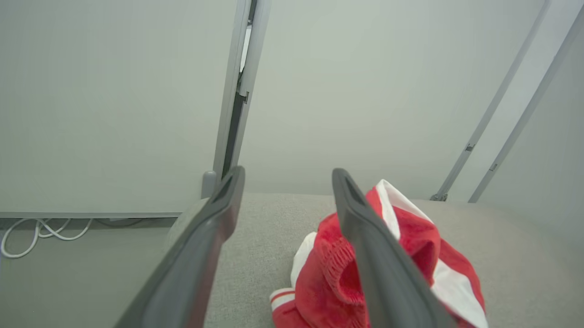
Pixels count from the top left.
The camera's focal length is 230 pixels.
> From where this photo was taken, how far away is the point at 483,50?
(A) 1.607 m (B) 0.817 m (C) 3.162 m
B
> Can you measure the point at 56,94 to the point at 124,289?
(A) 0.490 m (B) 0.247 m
A
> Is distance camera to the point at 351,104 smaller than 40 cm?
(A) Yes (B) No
B
